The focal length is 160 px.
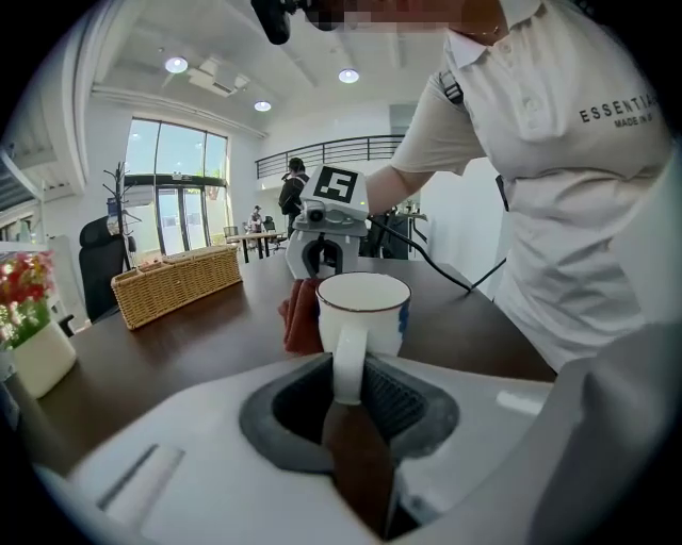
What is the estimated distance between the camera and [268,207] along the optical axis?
533.6 cm

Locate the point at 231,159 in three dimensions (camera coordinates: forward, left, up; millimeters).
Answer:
(4095, 3644, 3761)

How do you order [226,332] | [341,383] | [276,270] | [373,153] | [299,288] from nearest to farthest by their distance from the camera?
[341,383] < [299,288] < [226,332] < [276,270] < [373,153]

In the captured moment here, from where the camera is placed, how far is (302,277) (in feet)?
0.579

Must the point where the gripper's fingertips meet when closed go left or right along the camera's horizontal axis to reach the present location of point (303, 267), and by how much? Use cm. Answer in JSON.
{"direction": "left", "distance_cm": 5.1}

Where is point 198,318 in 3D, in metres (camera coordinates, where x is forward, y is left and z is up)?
(0.225, 0.254, -0.086)

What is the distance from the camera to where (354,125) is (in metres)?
3.663

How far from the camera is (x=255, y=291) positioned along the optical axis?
0.350 meters

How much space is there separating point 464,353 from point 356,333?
0.172 meters

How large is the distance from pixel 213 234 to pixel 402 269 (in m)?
5.968

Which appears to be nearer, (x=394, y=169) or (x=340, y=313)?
(x=340, y=313)

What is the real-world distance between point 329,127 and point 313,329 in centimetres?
577.7

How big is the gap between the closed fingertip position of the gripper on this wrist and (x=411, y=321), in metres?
0.168

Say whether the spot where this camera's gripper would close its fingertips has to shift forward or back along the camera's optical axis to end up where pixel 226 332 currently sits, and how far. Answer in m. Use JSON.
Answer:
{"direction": "forward", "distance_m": 0.092}

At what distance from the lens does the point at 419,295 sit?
32.7 cm

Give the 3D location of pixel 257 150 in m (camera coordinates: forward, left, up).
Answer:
(4.767, 3.120, 4.533)

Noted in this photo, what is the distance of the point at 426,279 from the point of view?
419 mm

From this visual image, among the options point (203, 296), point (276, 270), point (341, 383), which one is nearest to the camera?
point (341, 383)

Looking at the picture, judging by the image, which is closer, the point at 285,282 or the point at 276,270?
the point at 285,282

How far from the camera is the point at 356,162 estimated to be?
4.061m

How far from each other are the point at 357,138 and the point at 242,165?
3996mm

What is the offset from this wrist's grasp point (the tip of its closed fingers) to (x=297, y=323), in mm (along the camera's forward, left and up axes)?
(19, 44, 9)

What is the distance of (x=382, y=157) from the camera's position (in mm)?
3815

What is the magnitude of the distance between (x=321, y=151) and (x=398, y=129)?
234.0 cm

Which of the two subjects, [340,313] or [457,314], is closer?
[340,313]

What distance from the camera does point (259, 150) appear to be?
187.90 inches

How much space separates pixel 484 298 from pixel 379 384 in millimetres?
383
